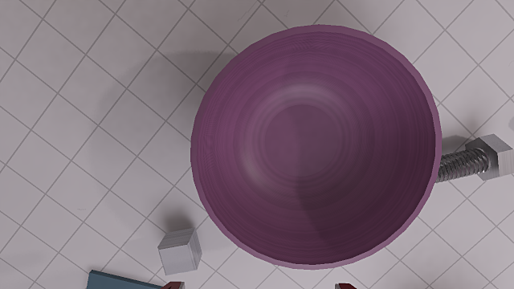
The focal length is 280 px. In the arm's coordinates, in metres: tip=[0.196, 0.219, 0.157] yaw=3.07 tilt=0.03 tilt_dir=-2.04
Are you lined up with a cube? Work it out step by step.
Cube: pixel (180, 251)
Where the gripper would land: (258, 219)
Offset right in the image: about -0.049 m
Offset up in the image: about -0.012 m
Image right, in the arm's axes = (cos(yaw), sin(yaw)) = (cos(3.07), sin(3.07)) = (-0.997, 0.072)
Image up, in the arm's axes = (-sin(yaw), cos(yaw)) = (-0.072, -0.997)
Move = offset right * image right + offset up * image up = -0.049 * (-0.997, 0.072) + (-0.012) * (-0.072, -0.997) = (0.050, 0.008) m
Target = tip + move = (0.196, 0.219) + (0.050, 0.008) = (0.246, 0.227) m
Distance to move = sqrt(0.050^2 + 0.008^2) = 0.051 m
Lined up (within 0.02 m)? 0.051 >= 0.02, so no
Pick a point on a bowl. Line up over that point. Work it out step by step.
Bowl: pixel (316, 147)
Where the gripper would land: (258, 219)
Offset right in the image: about 0.036 m
Offset up in the image: about 0.052 m
Image right, in the arm's axes = (cos(yaw), sin(yaw)) = (cos(3.07), sin(3.07)) = (-0.997, 0.072)
Image up, in the arm's axes = (-sin(yaw), cos(yaw)) = (-0.072, -0.997)
Move = offset right * image right + offset up * image up = 0.036 * (-0.997, 0.072) + 0.052 * (-0.072, -0.997) = (-0.040, -0.049) m
Target = tip + move = (0.196, 0.219) + (-0.040, -0.049) = (0.156, 0.170) m
Distance to move = sqrt((-0.040)^2 + (-0.049)^2) = 0.063 m
Already lined up (within 0.02 m)? 0.063 >= 0.02, so no
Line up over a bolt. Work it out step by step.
Bolt: pixel (479, 160)
Where the gripper would land: (258, 219)
Offset right in the image: about 0.131 m
Offset up in the image: about 0.047 m
Image right, in the arm's axes = (cos(yaw), sin(yaw)) = (cos(3.07), sin(3.07)) = (-0.997, 0.072)
Image up, in the arm's axes = (-sin(yaw), cos(yaw)) = (-0.072, -0.997)
Move = offset right * image right + offset up * image up = 0.131 * (-0.997, 0.072) + 0.047 * (-0.072, -0.997) = (-0.134, -0.037) m
Target = tip + move = (0.196, 0.219) + (-0.134, -0.037) = (0.062, 0.182) m
Distance to move = sqrt((-0.134)^2 + (-0.037)^2) = 0.139 m
Already lined up (within 0.02 m)? 0.139 >= 0.02, so no
